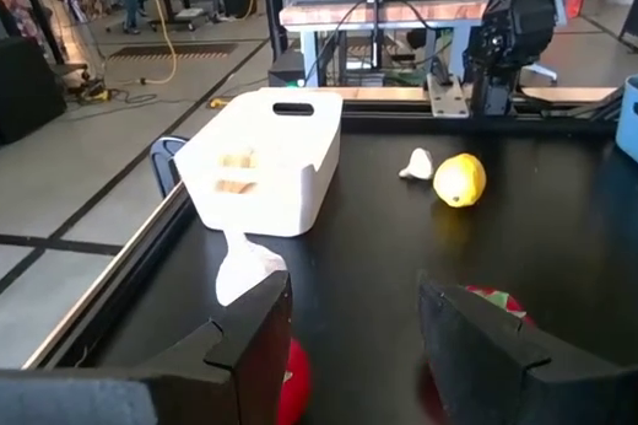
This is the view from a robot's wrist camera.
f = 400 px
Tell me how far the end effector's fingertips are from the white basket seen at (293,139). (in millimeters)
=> The gap is 449 millimeters.
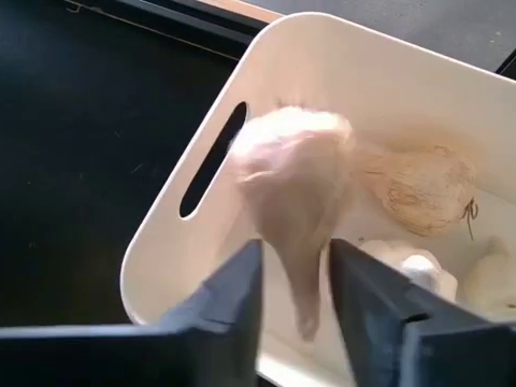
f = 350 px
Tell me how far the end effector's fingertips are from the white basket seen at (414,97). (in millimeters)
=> The gap is 88 millimeters.
